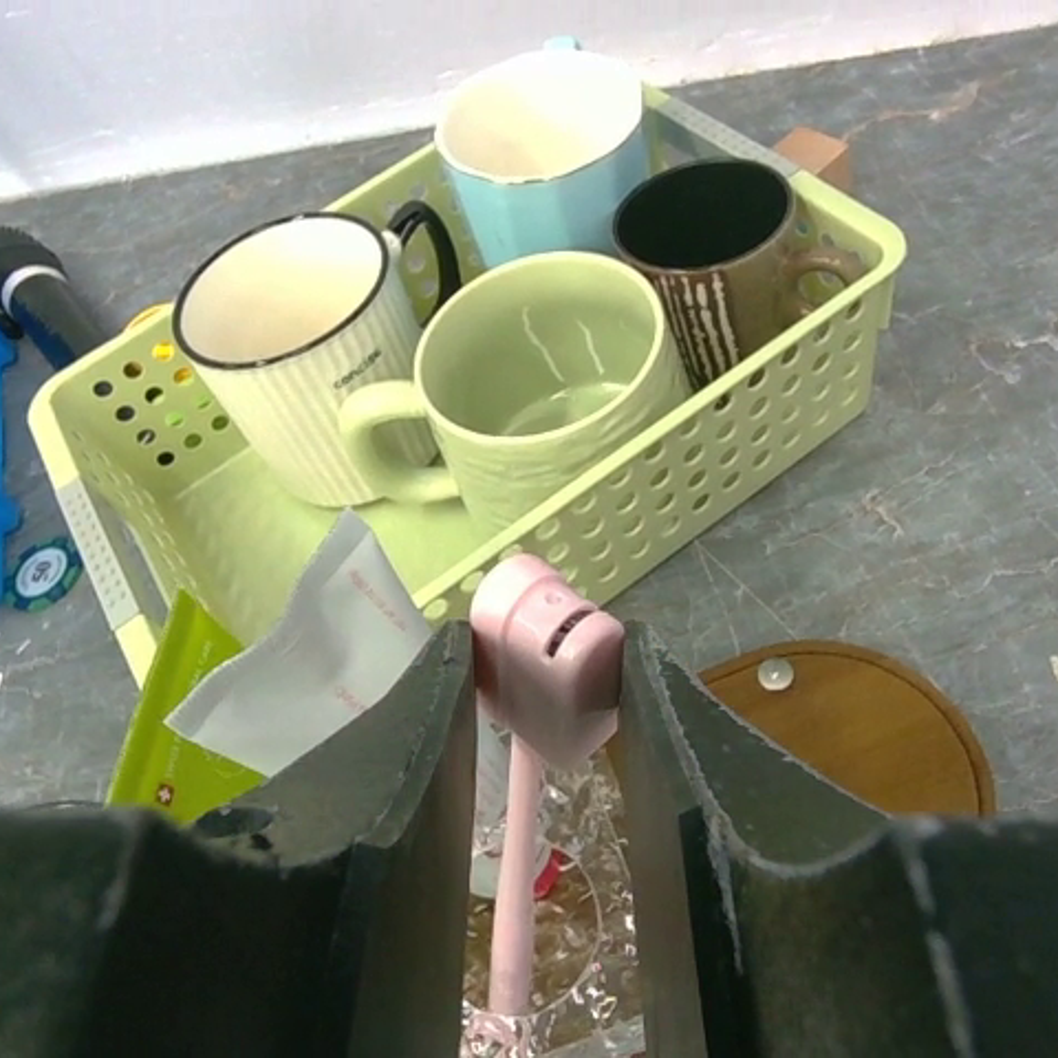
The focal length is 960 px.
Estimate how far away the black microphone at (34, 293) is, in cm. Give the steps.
True size ≈ 3.8 cm
Edges: (6, 312), (64, 273)
Size in the image = √((64 - 6)² + (312 - 273)²) = 70 px
Depth = focal length × true size / size in the image = 960 × 3.8 / 70 = 52.1 cm
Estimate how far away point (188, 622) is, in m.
0.189
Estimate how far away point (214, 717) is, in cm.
16.2
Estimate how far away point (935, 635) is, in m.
0.333
